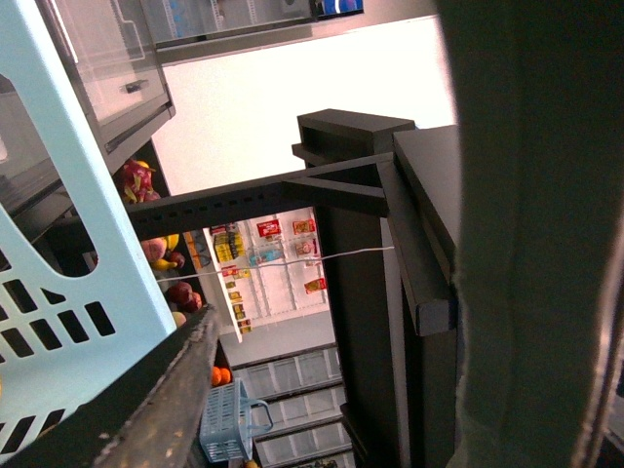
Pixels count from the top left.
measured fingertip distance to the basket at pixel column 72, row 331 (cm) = 20.0
